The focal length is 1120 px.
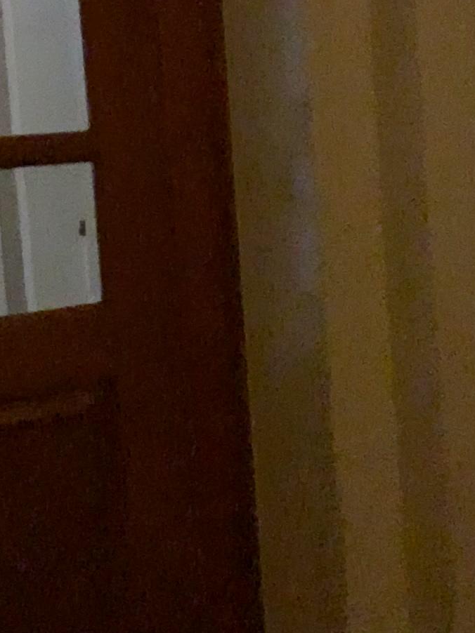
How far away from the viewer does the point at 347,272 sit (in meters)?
2.21

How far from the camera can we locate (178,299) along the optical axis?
2467mm

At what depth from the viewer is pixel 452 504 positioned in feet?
7.42

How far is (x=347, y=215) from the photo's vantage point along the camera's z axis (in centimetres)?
220

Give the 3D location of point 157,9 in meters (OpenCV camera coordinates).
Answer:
(-0.17, -0.66, 2.34)

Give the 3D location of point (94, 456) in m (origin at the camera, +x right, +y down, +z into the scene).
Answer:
(-0.31, 0.30, 2.46)

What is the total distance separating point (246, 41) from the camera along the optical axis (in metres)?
2.30

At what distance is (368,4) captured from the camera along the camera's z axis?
213 cm

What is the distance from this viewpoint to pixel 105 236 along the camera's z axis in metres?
2.38

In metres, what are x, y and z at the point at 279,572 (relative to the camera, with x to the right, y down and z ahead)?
(0.09, 0.56, 2.58)

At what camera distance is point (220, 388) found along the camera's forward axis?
8.28 feet

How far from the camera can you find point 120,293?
242 centimetres
